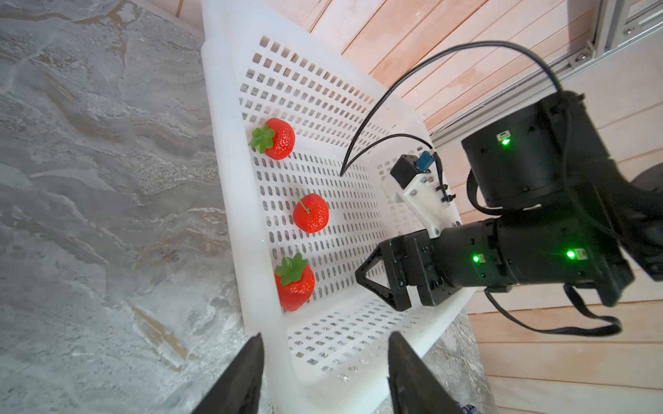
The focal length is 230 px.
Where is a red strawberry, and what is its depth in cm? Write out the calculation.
Pixel: (311, 210)
Edge pixels: (303, 230), (320, 197)
Apparent span = √((320 − 303)² + (230 − 197)²) = 37 px
True span ≈ 3.7 cm
Depth = focal length × true span ÷ apparent span = 230 × 3.7 ÷ 37 = 23.0 cm
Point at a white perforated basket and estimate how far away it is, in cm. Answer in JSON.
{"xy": [272, 74], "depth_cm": 20.4}
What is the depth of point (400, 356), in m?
0.08
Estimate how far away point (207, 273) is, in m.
0.19
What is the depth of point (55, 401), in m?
0.12
